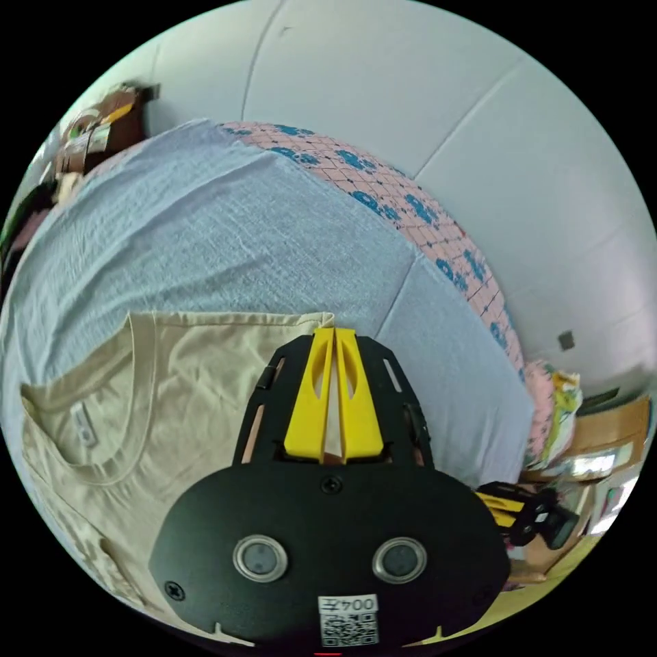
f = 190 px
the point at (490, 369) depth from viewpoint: 330 mm
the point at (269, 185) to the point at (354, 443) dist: 351 mm
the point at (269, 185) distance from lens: 247 mm
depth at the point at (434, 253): 354 mm
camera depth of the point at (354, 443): 62 mm
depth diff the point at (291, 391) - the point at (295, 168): -197 mm
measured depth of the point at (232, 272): 194 mm
